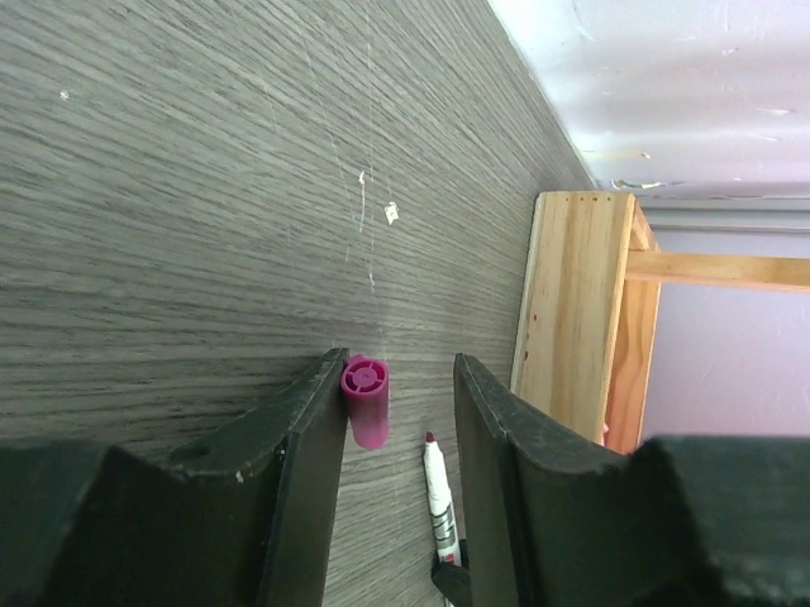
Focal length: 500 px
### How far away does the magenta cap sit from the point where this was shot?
Roughly 132mm.

